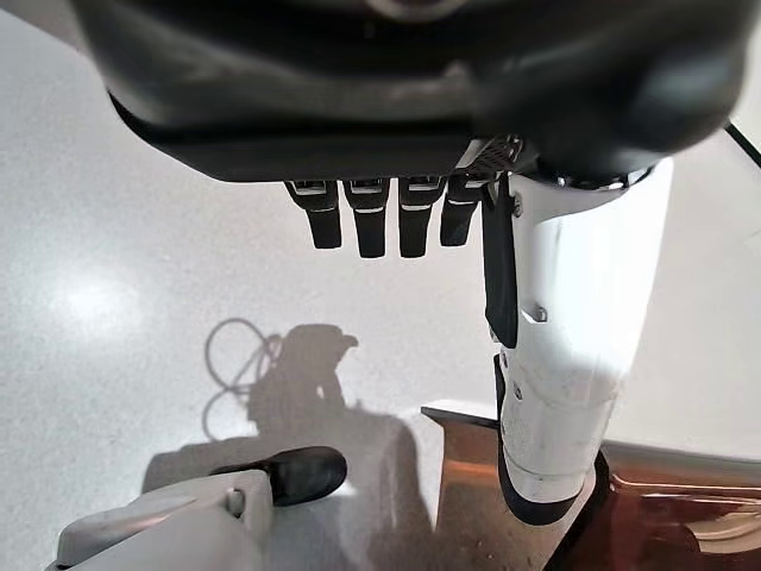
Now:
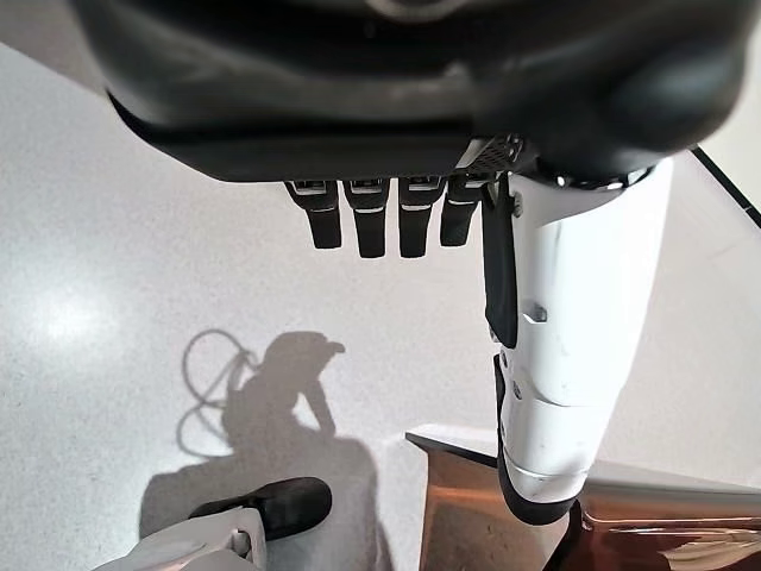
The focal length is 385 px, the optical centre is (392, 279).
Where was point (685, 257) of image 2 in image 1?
[714, 237]
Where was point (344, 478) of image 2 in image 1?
[359, 449]
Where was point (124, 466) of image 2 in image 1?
[142, 430]
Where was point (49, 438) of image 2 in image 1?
[69, 401]
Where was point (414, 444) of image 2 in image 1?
[430, 418]
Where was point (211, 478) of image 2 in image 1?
[228, 445]
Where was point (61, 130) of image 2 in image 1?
[80, 104]
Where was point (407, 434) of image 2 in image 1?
[423, 408]
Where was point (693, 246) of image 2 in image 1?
[723, 226]
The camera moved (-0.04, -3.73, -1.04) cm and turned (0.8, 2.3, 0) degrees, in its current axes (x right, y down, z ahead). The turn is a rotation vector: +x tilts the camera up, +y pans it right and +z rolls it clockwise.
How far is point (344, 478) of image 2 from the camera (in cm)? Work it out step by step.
Match in image 1: (359, 449)
Lens distortion: small
With the camera's turn undone = (359, 449) rotated by (-0.8, -2.3, 0) degrees = (343, 456)
Shift in y = 456 - 478 = -22 px
Pixels from centre = 456 - 279 = 177 px
Depth = (focal length * move down - pixels from centre * move ahead) / shift = (385 * (-3.73) - 177 * (-1.04)) / (-22) = (-1436.05 - (-184.08)) / (-22) = -1251.97 / (-22) = 56.9 cm
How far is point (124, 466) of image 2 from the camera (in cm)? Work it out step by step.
Match in image 1: (142, 430)
Lens distortion: small
With the camera's turn undone = (142, 430) rotated by (-0.8, -2.3, 0) degrees = (118, 441)
Shift in y = 441 - 466 = -25 px
Pixels from centre = 441 - 279 = 162 px
Depth = (focal length * move down - pixels from centre * move ahead) / shift = (385 * (-3.73) - 162 * (-1.04)) / (-25) = (-1436.05 - (-168.48)) / (-25) = -1267.57 / (-25) = 50.7 cm
